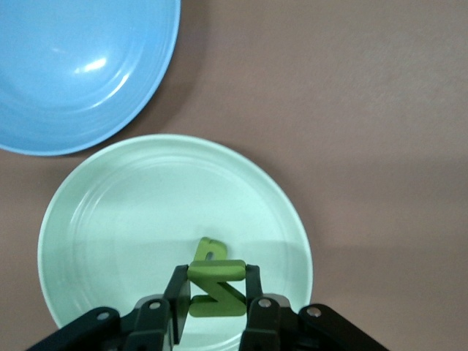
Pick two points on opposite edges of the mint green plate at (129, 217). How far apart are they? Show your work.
Actual span ≈ 18.3 cm
Opposite edges: (40, 235), (298, 218)
Span in pixels = sqrt((298 - 40)^2 + (235 - 218)^2) = 259 px
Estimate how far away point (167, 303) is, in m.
0.12
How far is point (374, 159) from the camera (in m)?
0.20
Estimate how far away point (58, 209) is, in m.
0.20
